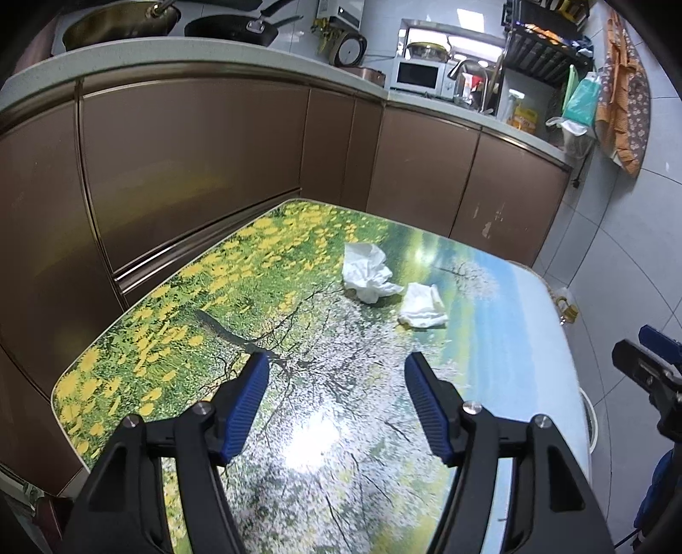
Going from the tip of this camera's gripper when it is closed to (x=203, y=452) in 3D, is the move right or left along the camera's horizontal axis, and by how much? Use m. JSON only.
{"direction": "left", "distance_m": 0.036}

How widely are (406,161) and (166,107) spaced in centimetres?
103.7

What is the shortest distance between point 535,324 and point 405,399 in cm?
26.7

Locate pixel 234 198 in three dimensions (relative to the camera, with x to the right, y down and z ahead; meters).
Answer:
(-0.228, -0.195, 0.523)

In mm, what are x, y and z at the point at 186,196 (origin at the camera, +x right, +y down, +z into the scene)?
(-281, -167, 408)

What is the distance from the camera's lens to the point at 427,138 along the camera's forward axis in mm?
975

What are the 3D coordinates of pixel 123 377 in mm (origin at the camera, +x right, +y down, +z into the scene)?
(-209, 89, 180)

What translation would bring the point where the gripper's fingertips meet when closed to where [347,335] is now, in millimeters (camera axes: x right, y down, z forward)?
(10, 16, 140)

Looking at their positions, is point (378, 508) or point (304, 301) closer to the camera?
point (378, 508)

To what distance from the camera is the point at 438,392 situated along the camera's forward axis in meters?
0.082

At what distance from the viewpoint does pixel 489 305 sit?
34.0cm

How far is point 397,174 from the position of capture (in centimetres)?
113.1

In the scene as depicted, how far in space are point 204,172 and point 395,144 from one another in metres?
0.929

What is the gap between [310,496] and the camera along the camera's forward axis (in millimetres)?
140

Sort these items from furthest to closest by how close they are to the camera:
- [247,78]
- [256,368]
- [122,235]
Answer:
[247,78], [122,235], [256,368]

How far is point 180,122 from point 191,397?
1.367ft

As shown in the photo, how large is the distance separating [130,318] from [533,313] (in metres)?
0.576

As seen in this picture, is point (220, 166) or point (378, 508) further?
point (220, 166)

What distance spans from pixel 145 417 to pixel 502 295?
0.490 meters

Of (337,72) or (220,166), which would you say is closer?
(220,166)

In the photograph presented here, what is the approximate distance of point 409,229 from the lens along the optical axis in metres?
0.501

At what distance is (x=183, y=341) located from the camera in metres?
0.232

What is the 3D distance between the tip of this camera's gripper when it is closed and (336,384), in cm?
10.6

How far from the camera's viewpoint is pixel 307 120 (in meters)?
0.609

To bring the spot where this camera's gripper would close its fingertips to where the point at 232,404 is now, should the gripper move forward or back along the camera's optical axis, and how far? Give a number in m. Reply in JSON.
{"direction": "back", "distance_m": 0.054}

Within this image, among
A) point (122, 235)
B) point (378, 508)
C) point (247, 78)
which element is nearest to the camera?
point (378, 508)

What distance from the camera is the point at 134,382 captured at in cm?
18.1
